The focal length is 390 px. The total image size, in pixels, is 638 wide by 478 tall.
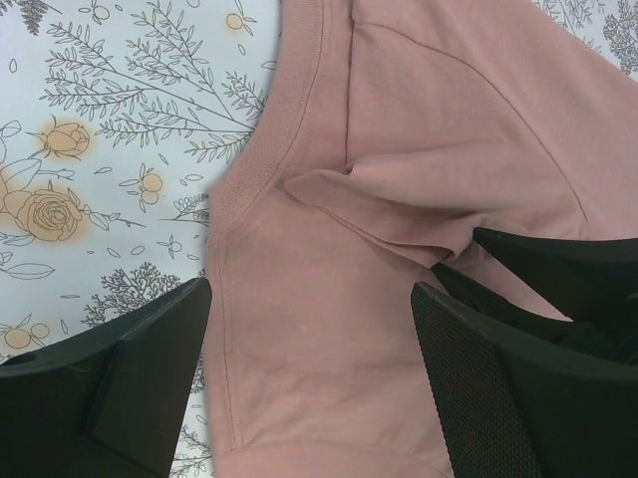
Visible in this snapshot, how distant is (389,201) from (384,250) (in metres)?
0.033

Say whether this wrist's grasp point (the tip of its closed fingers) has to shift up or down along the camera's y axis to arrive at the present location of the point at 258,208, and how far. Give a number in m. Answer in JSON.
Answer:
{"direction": "up", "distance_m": 0.037}

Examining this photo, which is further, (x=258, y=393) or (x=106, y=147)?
(x=258, y=393)

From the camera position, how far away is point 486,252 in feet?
0.879

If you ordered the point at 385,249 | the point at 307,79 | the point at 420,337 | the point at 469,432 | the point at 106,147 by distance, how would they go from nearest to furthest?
the point at 469,432, the point at 420,337, the point at 106,147, the point at 307,79, the point at 385,249

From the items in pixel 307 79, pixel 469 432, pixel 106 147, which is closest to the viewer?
pixel 469 432

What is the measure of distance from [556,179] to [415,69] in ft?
0.444

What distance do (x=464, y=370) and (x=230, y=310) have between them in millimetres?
156

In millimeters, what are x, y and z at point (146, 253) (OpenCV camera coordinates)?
(-90, 6, 213)

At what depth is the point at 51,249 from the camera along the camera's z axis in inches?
7.86

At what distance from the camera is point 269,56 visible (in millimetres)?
216

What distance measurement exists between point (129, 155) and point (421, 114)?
0.571 ft

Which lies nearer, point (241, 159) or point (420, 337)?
point (420, 337)

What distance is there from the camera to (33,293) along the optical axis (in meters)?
0.200

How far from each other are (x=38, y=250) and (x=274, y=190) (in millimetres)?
126

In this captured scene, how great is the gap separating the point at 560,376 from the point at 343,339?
0.196 metres

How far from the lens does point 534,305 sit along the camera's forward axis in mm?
277

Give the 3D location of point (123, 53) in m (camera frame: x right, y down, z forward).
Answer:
(-0.095, -0.096, 0.196)

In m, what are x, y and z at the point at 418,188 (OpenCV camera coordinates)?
(0.063, -0.032, 0.229)

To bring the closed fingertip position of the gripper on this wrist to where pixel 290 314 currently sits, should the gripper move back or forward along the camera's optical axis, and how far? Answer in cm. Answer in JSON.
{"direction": "forward", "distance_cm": 9.0}

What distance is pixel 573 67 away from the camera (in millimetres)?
273

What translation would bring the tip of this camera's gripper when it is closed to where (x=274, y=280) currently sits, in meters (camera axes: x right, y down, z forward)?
(-0.020, 0.005, 0.084)

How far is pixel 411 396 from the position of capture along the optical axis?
27.3 centimetres

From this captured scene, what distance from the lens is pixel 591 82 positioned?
0.279 metres

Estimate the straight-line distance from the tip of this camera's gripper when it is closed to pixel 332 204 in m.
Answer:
0.095

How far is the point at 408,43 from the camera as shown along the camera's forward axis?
0.778 ft

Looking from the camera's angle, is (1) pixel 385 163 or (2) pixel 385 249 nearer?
(1) pixel 385 163
